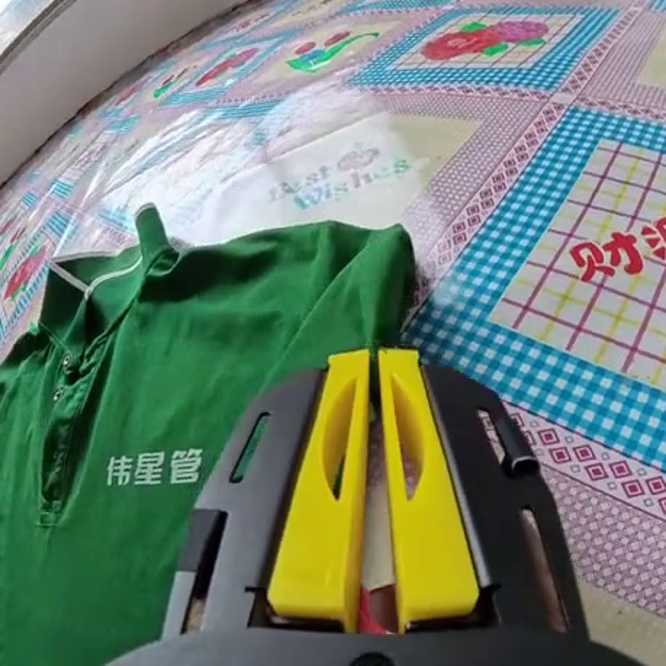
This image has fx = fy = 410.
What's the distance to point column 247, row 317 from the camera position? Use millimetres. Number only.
279
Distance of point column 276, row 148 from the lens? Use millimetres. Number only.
416
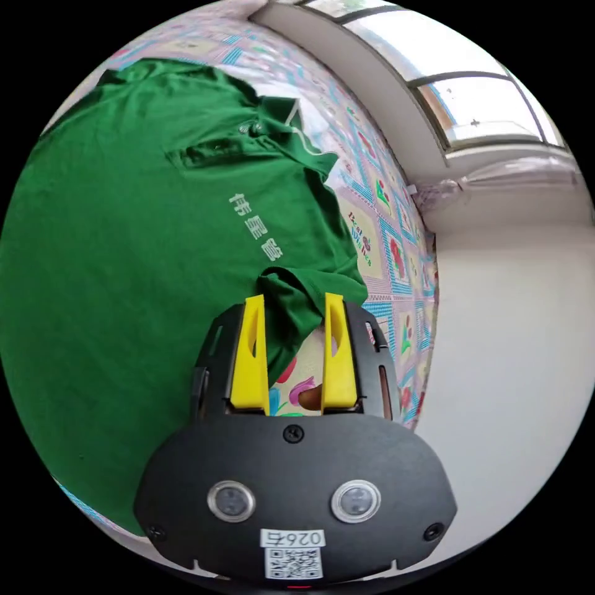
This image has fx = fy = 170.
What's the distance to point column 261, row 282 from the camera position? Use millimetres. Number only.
199
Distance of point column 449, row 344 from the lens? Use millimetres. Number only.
763
